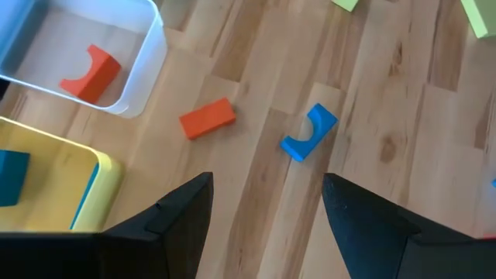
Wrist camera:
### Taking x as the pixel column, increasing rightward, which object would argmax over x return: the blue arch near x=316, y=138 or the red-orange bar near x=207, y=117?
the blue arch

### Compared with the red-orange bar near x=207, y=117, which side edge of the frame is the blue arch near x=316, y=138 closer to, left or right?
right

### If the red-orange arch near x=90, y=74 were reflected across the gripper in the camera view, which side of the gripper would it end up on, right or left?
right

